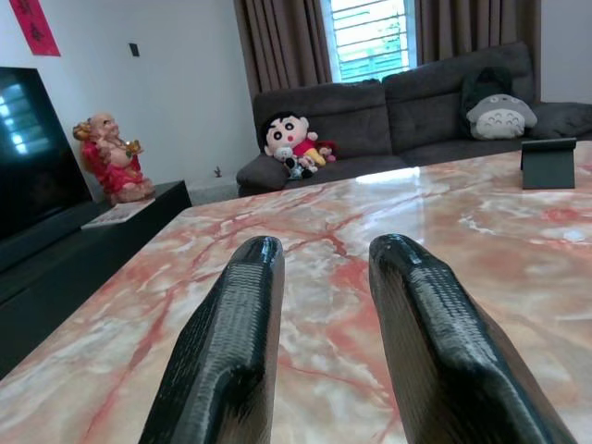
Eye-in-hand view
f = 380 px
Looking at pixel (348,418) and pixel (527,216), the one further back is pixel (527,216).
Looking through the camera, pixel (425,187) is about 68 centimetres away.
As far as I can tell, pixel (314,363) is 32 centimetres from the camera.
